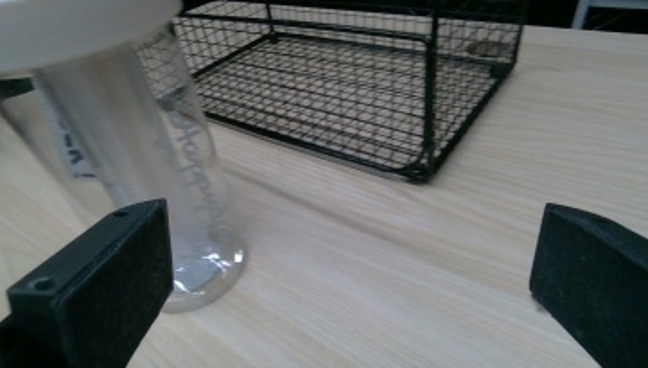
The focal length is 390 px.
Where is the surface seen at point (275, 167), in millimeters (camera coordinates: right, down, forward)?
(-39, -13, 315)

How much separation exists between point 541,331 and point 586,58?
1.077 feet

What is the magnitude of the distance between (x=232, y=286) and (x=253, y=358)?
4.6cm

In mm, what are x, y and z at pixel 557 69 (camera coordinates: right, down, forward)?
(229, -113, 389)

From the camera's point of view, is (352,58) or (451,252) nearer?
(451,252)

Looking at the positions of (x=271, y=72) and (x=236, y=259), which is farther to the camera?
(x=271, y=72)

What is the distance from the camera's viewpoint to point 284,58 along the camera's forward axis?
18.99 inches

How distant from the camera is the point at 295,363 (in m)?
0.191

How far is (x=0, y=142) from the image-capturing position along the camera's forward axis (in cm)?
39.9

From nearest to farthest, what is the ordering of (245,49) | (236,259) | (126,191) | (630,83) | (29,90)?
1. (29,90)
2. (126,191)
3. (236,259)
4. (630,83)
5. (245,49)

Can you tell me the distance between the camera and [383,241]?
9.62 inches

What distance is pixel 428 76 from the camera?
226 mm

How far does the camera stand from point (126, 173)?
15.4cm

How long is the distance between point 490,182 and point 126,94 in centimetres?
23.4

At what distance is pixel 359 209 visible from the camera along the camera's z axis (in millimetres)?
269

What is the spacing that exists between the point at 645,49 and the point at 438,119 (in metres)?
0.248

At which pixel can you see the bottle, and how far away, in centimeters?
(133,149), 15.0 centimeters

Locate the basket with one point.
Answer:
(354, 78)

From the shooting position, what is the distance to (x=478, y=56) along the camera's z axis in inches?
16.80
